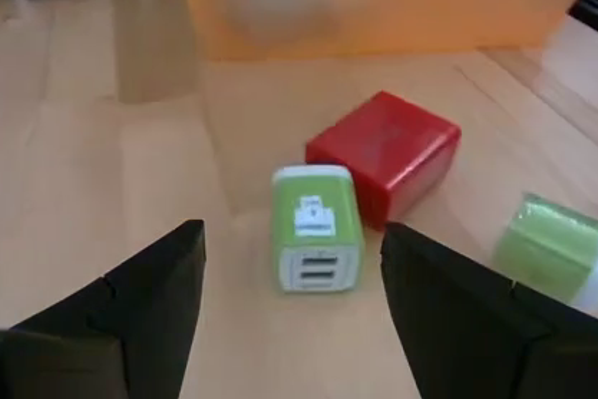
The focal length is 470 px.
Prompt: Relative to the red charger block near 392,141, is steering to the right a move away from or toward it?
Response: Toward.

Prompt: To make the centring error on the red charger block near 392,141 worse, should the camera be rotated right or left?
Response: Left.

